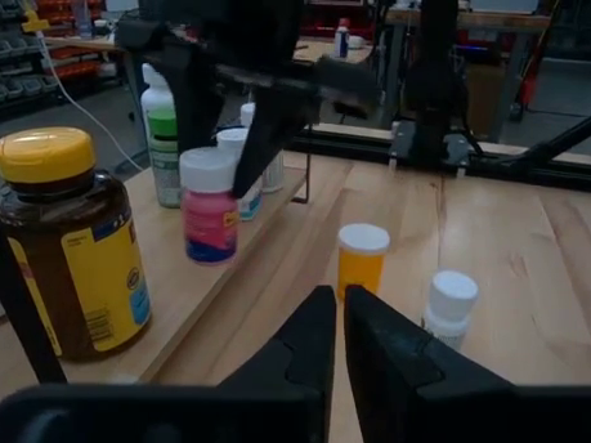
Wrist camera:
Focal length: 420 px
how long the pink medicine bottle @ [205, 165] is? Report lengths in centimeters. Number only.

8.3

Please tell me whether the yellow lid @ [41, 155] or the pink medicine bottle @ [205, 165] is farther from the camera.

pink medicine bottle

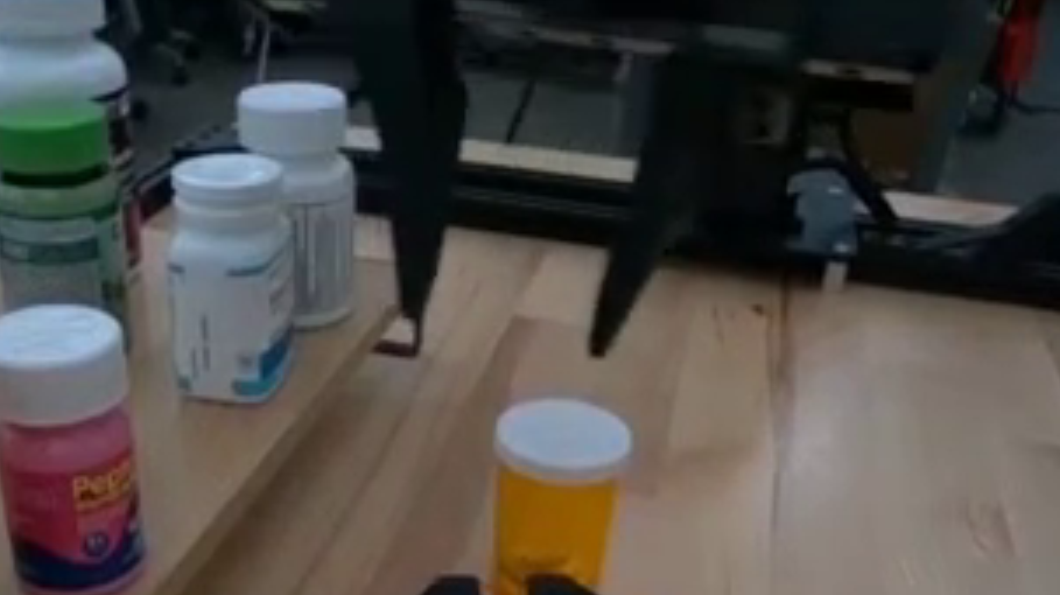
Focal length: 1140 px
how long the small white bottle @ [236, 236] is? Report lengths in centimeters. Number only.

8.9

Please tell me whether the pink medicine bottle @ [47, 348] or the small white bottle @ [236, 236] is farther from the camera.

small white bottle

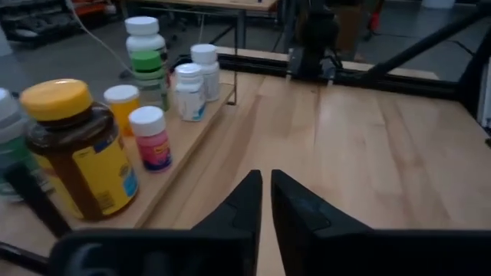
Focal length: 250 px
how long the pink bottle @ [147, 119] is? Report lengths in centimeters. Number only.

8.4

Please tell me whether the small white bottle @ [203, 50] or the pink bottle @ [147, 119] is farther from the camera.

small white bottle

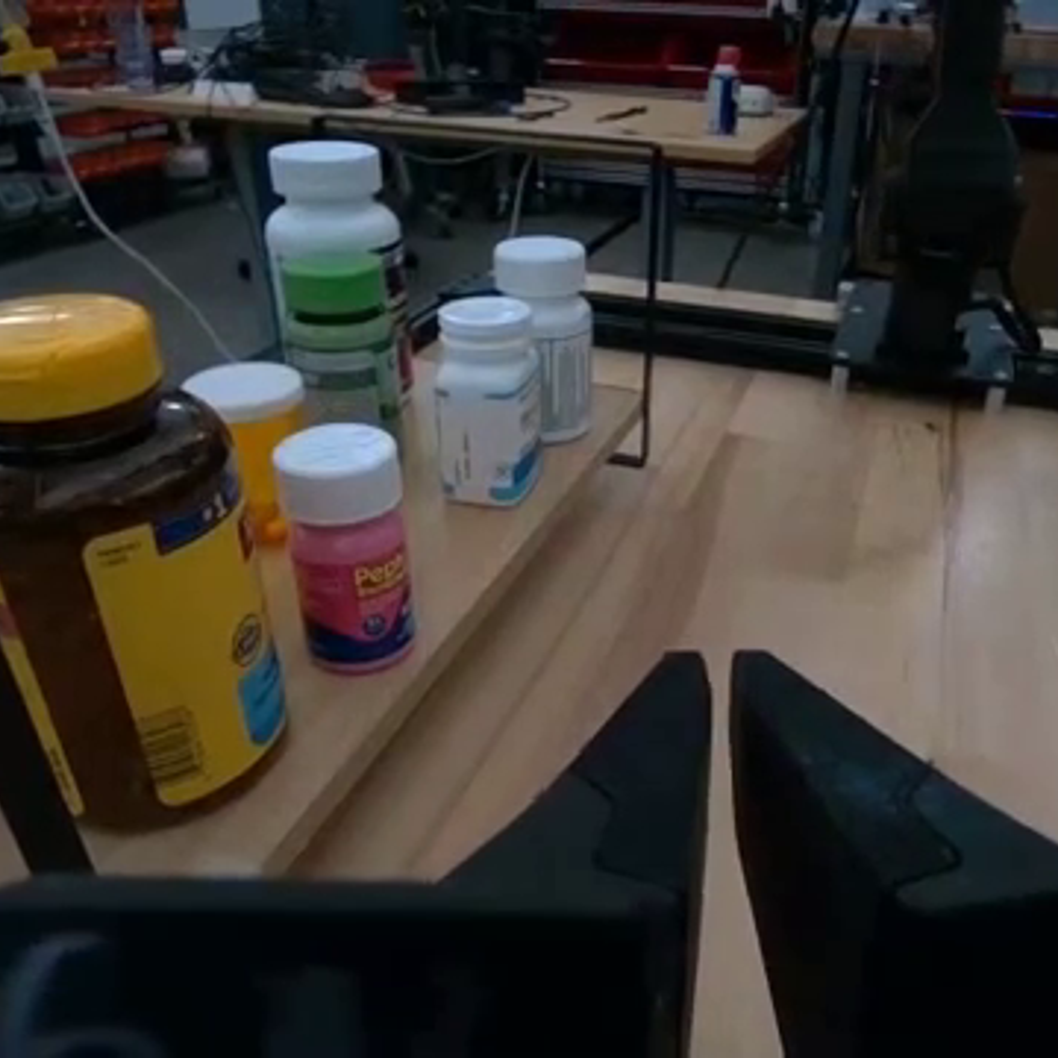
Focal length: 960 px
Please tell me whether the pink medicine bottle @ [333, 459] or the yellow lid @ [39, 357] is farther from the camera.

pink medicine bottle

